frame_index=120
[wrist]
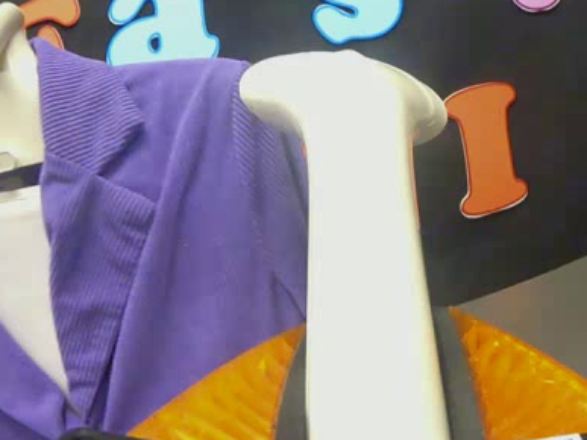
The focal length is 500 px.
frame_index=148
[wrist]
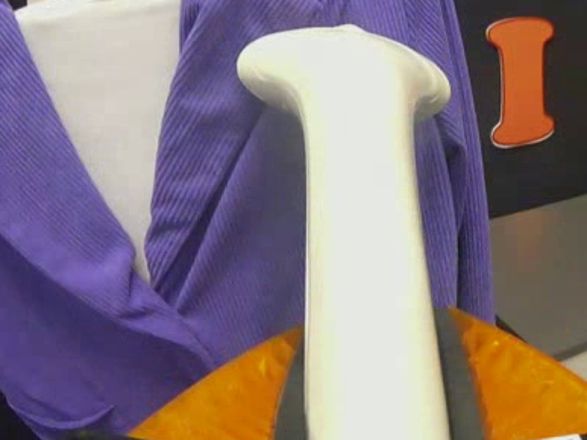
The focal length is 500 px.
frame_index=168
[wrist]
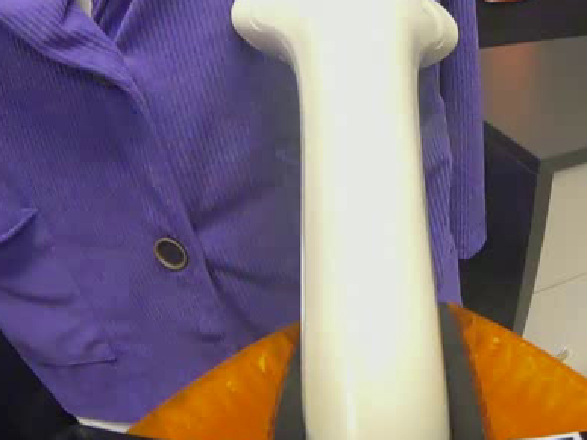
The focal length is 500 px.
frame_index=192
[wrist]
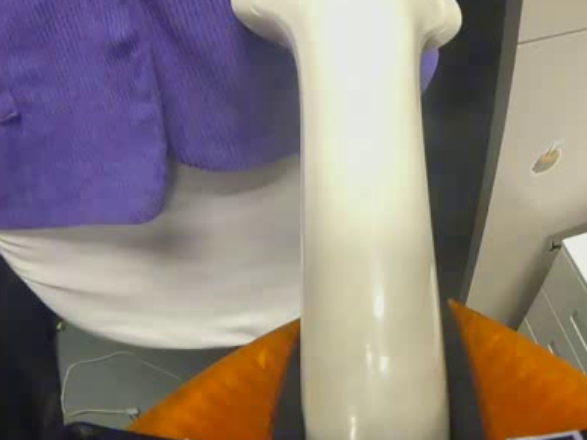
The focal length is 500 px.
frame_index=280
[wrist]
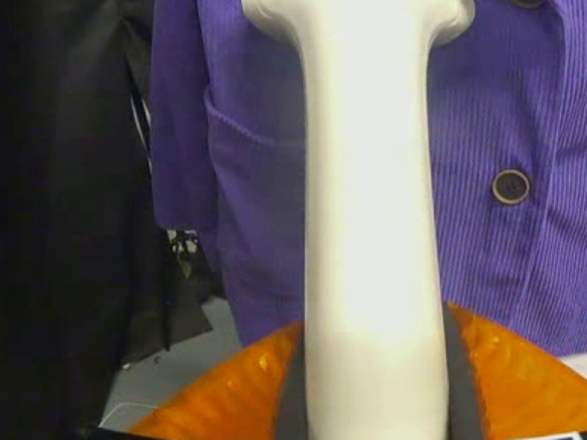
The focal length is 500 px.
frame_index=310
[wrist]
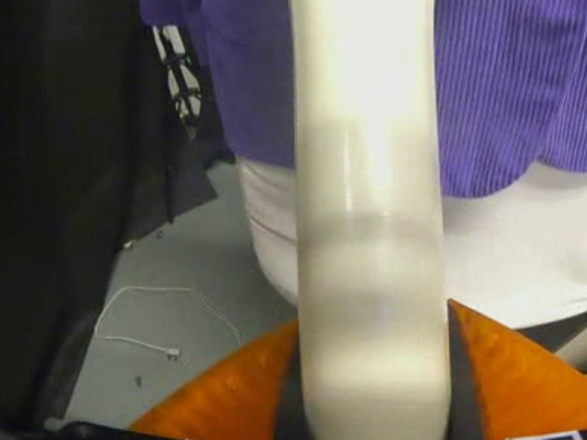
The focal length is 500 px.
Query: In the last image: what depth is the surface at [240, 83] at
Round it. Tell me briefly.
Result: It's 31 centimeters away.
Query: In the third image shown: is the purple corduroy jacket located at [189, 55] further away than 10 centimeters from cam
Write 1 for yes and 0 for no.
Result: 1
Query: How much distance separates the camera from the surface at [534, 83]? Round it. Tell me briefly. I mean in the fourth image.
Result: Approximately 41 centimeters.
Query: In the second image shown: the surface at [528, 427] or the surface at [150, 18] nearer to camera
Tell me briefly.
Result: The closer one is the surface at [528, 427].
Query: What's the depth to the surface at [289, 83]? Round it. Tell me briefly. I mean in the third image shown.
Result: I'd say 29 centimeters.
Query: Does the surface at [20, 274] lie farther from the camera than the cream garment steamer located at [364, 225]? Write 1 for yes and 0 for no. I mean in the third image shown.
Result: 1
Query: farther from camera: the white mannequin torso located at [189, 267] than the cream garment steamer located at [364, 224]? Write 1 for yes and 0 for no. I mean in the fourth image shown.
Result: 1
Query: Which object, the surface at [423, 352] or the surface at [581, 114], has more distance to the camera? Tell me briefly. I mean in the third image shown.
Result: That's the surface at [581, 114].
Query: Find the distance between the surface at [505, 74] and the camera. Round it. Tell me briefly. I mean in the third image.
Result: Its depth is about 53 centimeters.
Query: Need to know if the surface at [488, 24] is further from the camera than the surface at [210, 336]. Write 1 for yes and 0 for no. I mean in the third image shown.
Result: 1
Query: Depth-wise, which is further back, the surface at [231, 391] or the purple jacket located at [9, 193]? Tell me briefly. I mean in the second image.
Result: My answer is the purple jacket located at [9, 193].
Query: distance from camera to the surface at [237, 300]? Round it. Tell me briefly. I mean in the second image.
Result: Close to 33 centimeters.
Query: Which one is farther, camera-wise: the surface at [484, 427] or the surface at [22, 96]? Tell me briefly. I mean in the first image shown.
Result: The surface at [22, 96] is further away.
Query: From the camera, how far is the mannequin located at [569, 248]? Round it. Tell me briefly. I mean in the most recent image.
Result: The camera is 36 centimeters from the mannequin located at [569, 248].
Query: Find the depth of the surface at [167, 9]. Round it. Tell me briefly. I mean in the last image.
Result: The depth is 39 centimeters.
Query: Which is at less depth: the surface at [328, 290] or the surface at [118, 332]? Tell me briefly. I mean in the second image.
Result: The surface at [328, 290] is nearer.
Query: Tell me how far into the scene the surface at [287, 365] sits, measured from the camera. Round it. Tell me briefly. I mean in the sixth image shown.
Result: About 12 centimeters from the camera.
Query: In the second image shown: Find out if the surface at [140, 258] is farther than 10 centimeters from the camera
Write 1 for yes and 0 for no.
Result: 1
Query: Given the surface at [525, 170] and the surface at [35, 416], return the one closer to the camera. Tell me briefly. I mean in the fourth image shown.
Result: It's the surface at [525, 170].
